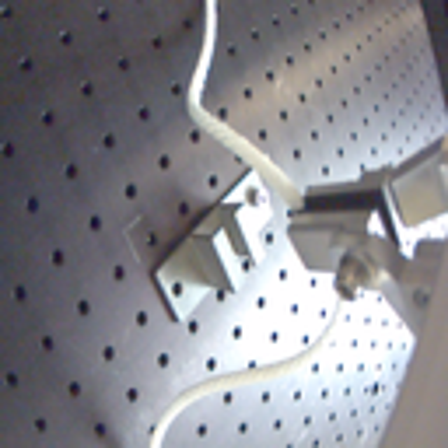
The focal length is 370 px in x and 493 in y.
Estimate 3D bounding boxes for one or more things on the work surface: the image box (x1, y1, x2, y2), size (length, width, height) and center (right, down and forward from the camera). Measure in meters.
silver metal bracket: [154, 172, 273, 322]; [0.089, 0.042, 0.029]; [0.006, 0.014, 0.225] m

